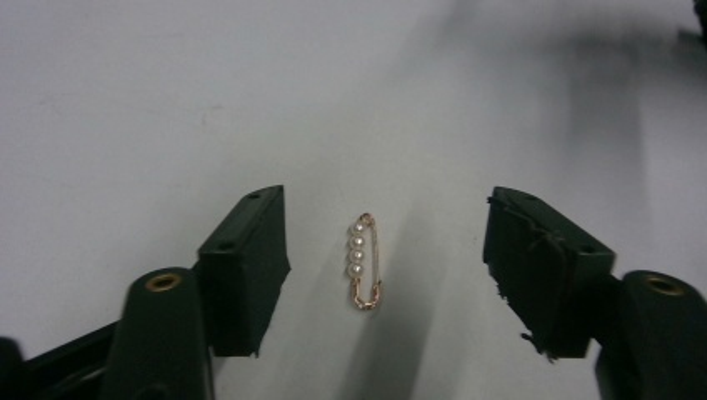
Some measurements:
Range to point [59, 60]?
Along the camera's viewing axis, point [59, 60] is 172 mm out.
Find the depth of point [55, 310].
Seen from the camera, point [55, 310] lies at a depth of 113 mm.
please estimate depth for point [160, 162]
The estimated depth of point [160, 162] from the camera is 148 mm.
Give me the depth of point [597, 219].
The camera's distance to point [597, 219] comes out to 158 mm.
